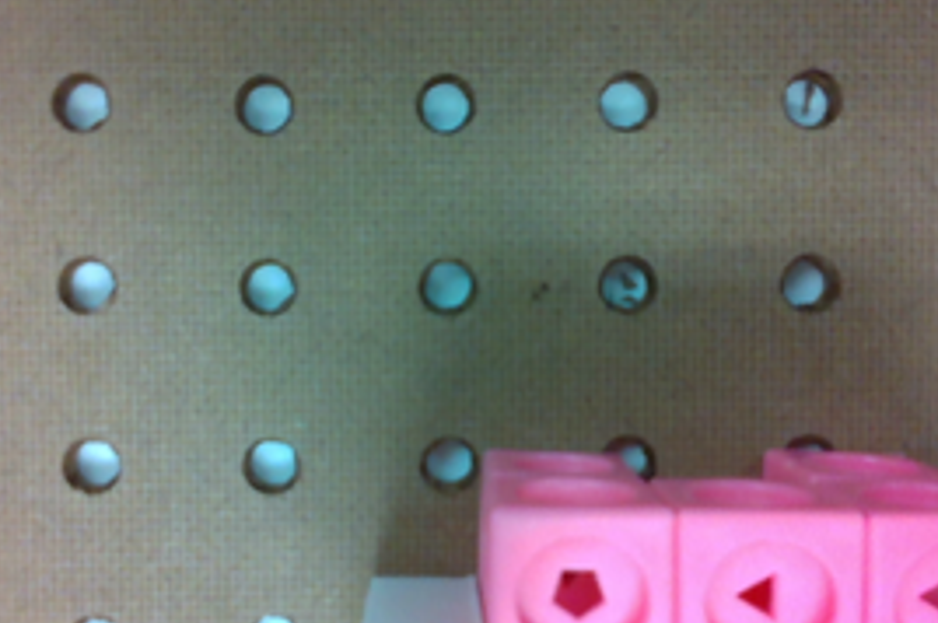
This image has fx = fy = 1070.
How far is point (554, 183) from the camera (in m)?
0.150
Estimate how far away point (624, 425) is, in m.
0.151
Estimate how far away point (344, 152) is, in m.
0.150
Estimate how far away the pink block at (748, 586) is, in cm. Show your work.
True size ≈ 1.9 cm
Endpoints: (680, 586), (862, 586)
Size in the image = 862 − 680 = 182 px
Depth = focal length × true size ÷ size in the image = 1070 × 1.9 ÷ 182 = 11.2 cm
